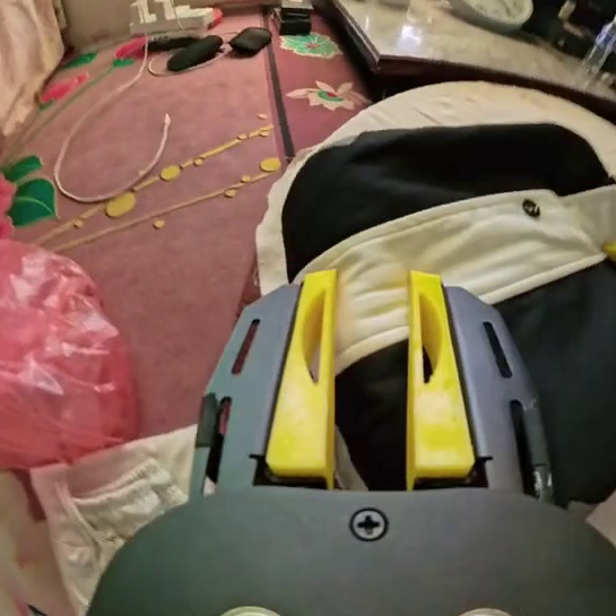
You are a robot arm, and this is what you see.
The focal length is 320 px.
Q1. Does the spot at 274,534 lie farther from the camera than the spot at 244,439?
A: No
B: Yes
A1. A

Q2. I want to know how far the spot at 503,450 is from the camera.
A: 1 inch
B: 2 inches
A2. B

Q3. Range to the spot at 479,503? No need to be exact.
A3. 2 inches

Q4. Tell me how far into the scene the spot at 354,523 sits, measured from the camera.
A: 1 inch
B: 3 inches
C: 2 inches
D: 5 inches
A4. C

